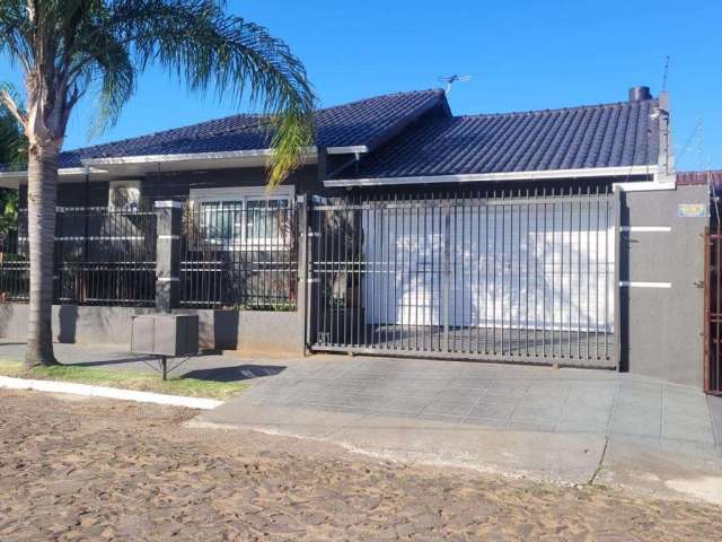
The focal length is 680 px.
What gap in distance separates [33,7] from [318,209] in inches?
194

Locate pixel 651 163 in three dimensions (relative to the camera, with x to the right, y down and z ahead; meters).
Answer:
(4.76, -1.76, 11.09)

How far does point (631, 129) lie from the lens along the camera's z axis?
13812mm

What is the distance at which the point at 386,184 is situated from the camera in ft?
42.0

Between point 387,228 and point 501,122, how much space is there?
568cm

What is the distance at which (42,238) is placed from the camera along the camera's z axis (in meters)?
9.87

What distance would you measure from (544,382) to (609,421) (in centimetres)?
150

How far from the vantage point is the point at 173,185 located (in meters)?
15.6

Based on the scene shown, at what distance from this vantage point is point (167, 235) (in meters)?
11.6

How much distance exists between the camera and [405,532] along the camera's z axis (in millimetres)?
4512

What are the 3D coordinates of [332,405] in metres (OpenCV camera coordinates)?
(-0.35, 1.62, 8.14)

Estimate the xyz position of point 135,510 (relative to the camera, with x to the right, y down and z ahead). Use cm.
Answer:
(-159, 170, 480)

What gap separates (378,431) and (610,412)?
8.60 feet

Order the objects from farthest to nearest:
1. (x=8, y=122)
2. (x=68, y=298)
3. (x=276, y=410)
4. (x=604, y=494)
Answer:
(x=8, y=122) → (x=68, y=298) → (x=276, y=410) → (x=604, y=494)

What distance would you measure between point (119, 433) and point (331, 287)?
466 centimetres

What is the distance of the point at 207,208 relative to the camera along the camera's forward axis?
12.8 metres

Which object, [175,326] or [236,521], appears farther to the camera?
[175,326]

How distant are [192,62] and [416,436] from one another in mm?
6576

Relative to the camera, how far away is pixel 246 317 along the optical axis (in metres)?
11.0

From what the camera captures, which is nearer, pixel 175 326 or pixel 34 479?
pixel 34 479

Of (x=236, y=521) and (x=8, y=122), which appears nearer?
(x=236, y=521)

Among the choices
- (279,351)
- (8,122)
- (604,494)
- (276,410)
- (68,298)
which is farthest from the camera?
(8,122)

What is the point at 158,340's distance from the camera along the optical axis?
366 inches
